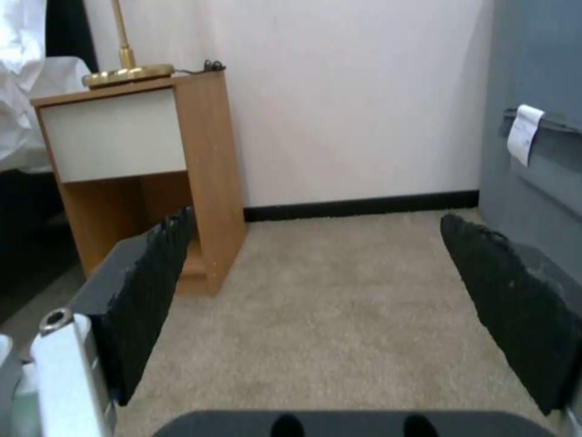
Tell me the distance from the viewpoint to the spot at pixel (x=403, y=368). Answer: I'd say 57.3 centimeters.
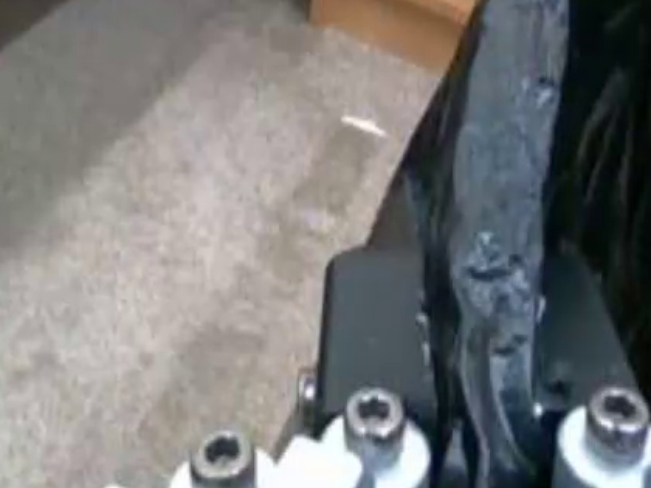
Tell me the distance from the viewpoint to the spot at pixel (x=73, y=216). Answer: I'd say 60.5 centimeters.
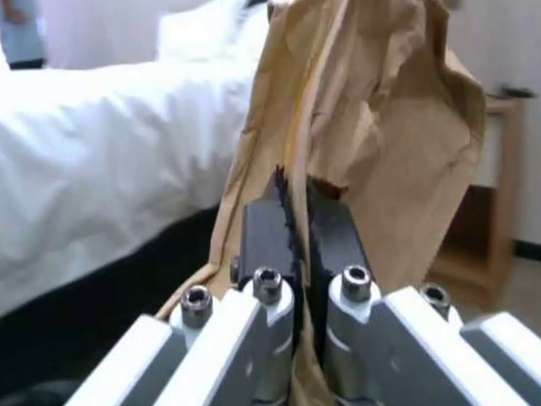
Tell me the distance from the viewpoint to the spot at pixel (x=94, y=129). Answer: I'd say 55.3 centimeters.
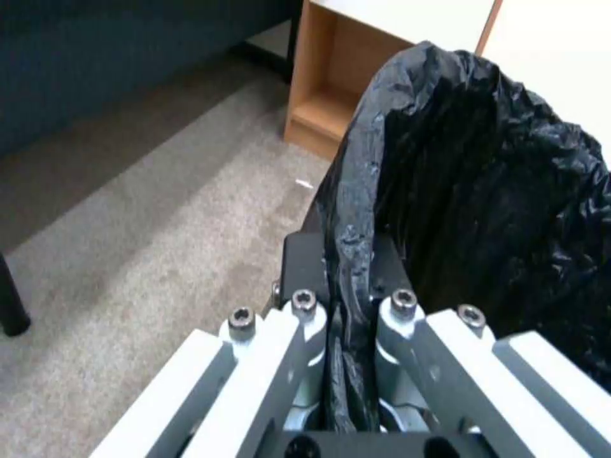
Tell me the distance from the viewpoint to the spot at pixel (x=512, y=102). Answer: I'd say 17.1 centimeters.
